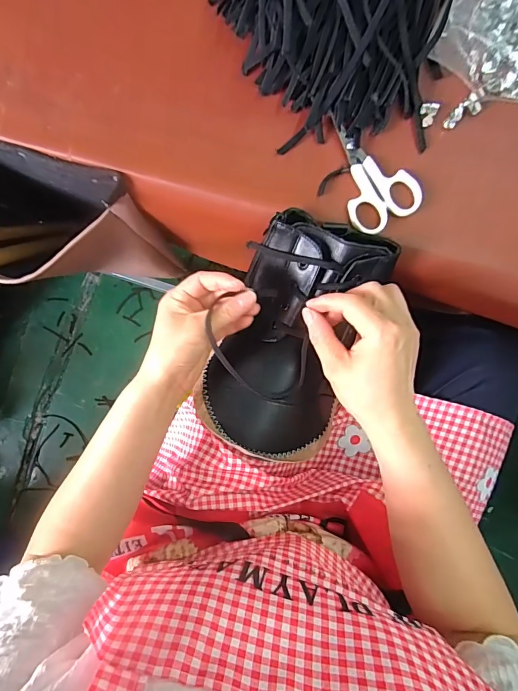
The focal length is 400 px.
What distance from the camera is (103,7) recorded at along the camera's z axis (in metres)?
0.421

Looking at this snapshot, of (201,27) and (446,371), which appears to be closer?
(201,27)

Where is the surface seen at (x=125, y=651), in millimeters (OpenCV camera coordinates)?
(-73, 169, 186)

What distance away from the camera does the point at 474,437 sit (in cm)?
46.2

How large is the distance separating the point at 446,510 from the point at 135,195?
408 millimetres

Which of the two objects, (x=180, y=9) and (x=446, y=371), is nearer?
(x=180, y=9)

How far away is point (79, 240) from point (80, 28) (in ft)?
0.617

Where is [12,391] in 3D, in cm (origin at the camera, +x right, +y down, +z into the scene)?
(-71.0, 13.8, 105.6)

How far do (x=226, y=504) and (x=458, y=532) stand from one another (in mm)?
210

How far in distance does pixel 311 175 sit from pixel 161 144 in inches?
5.83

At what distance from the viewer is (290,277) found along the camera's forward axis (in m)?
0.391

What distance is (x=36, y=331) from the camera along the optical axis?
109.0 cm

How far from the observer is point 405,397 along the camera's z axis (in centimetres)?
32.9

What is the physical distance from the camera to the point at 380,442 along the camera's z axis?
0.329 m

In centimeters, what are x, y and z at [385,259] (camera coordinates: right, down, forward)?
(10.6, -6.8, 38.0)

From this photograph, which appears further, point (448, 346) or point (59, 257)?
point (448, 346)

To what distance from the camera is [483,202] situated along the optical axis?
41.3 cm

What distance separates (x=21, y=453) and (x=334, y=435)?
3.221 ft

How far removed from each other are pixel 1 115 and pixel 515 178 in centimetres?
47.9

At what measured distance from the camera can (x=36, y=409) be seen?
3.435ft

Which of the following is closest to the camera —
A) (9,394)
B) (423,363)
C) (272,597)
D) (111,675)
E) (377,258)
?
(111,675)

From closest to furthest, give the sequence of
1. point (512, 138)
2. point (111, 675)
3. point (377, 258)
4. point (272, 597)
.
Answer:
point (111, 675) → point (272, 597) → point (377, 258) → point (512, 138)

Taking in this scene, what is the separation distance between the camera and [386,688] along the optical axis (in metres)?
0.192
